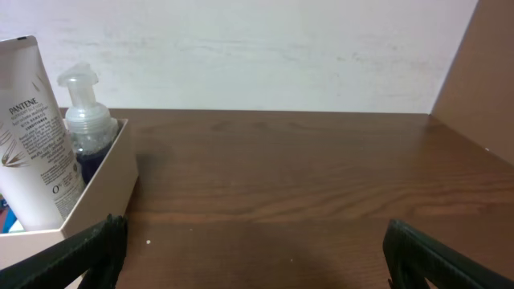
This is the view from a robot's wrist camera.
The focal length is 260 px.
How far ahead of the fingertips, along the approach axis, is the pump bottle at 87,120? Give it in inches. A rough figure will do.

7 in

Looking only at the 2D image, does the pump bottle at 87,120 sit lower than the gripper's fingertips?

no

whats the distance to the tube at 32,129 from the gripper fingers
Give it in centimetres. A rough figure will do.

18 cm

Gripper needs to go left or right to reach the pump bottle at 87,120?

left

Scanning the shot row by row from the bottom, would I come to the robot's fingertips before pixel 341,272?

no

